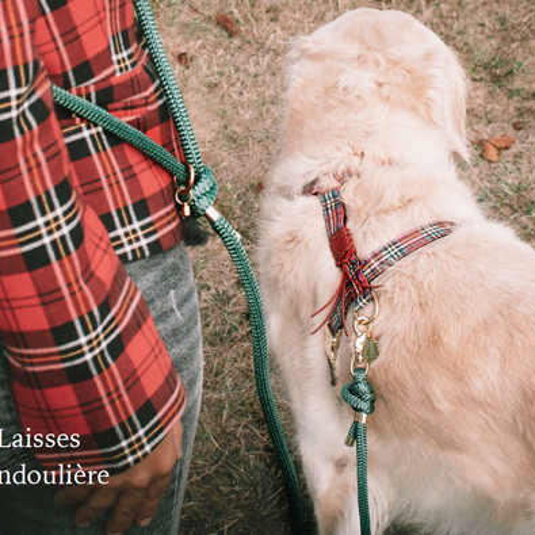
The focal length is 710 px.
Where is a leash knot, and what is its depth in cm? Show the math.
Pixel: (359, 393)
Opposite edges: (355, 370), (365, 413)
Span in pixels = √((365 - 355)² + (413 - 370)²) = 44 px
True span ≈ 4.5 cm
Depth = focal length · true span / span in pixels = 710 · 4.5 / 44 = 72.6 cm
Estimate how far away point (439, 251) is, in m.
0.792
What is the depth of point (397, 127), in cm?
90.7
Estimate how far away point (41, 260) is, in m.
0.519
